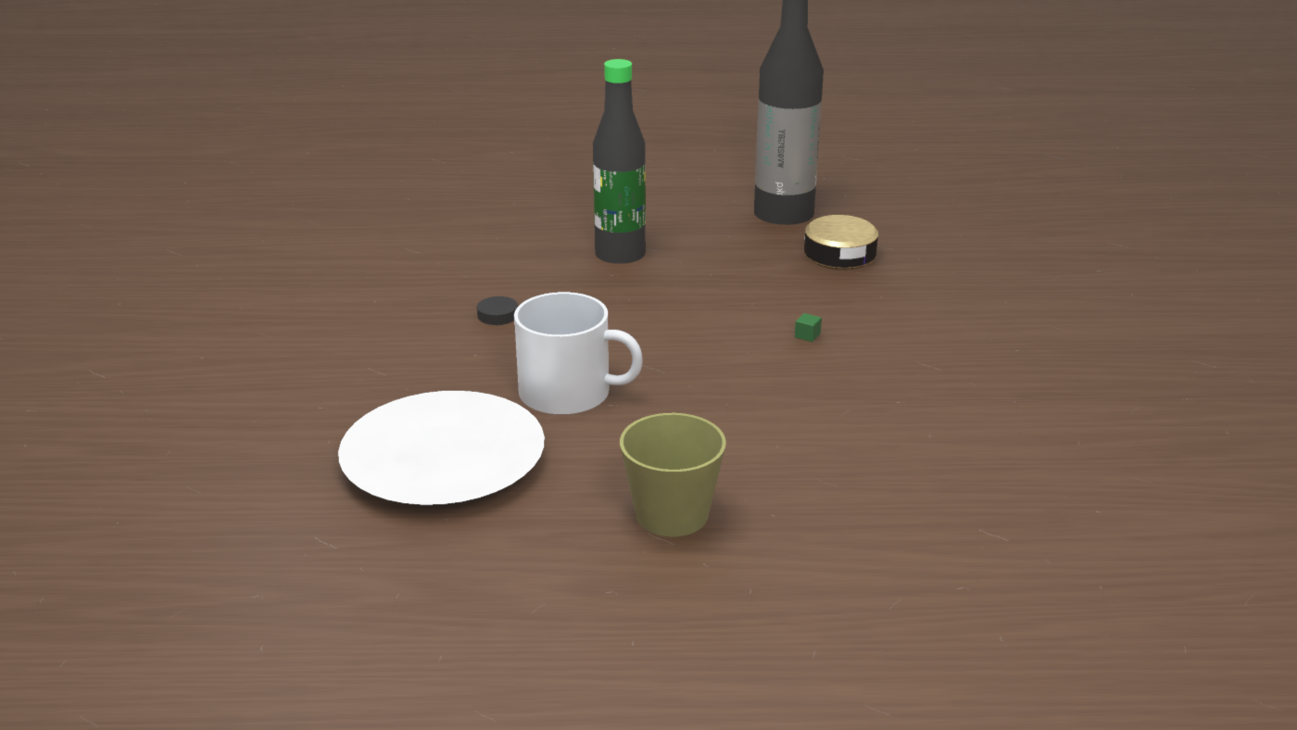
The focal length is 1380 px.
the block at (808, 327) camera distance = 1.5 m
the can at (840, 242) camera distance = 1.6 m
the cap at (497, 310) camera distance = 1.5 m
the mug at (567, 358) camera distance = 1.3 m
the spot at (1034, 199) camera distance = 1.8 m
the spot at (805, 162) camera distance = 1.7 m
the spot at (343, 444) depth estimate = 1.3 m
